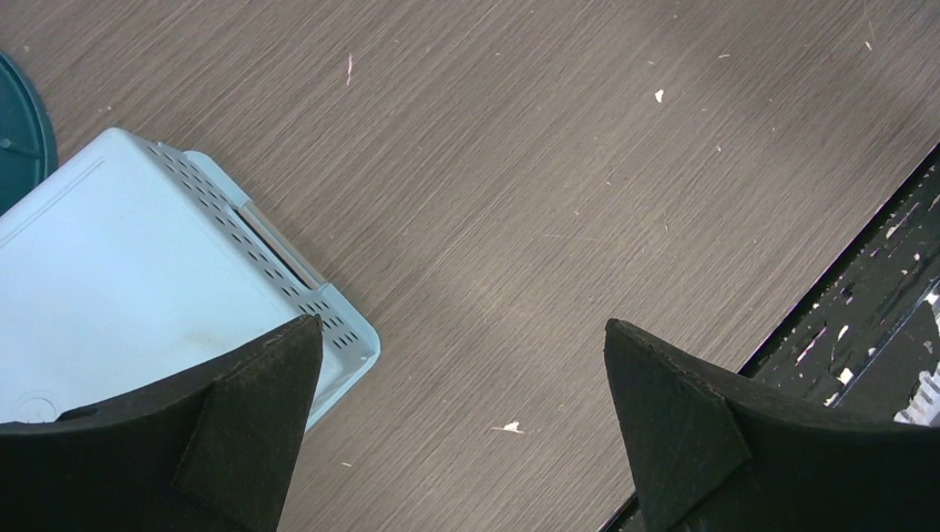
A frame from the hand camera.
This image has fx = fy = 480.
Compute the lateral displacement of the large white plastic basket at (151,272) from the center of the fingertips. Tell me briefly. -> 17.2 cm left, more or less.
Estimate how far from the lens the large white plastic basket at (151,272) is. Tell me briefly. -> 26.0 cm, roughly.
